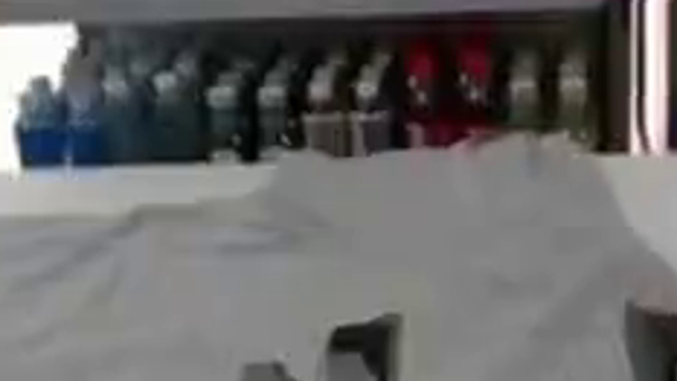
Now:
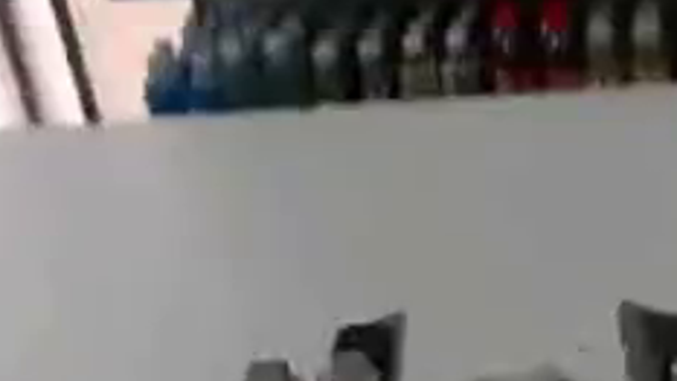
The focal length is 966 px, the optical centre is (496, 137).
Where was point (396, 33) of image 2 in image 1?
[302, 79]
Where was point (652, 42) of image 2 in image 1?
[579, 99]
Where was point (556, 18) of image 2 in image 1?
[476, 70]
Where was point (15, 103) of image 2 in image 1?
out of view
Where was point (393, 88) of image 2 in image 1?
[296, 139]
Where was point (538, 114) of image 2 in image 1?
[476, 183]
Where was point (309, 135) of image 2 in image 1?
[192, 198]
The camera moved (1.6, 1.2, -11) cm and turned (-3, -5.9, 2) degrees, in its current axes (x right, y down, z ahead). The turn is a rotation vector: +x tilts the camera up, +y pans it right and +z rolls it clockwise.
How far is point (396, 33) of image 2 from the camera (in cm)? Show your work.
Same point in image 1: (302, 79)
Lens distortion: small
With the camera's turn undone = (302, 79) rotated by (3, 5.9, -2) degrees = (400, 34)
Shift in x = 400 - 396 = 4 px, too small to triangulate
Depth ≈ 158.2 cm
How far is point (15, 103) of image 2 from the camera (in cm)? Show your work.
Same point in image 1: out of view, so can't triangulate
Depth ≈ 240.1 cm
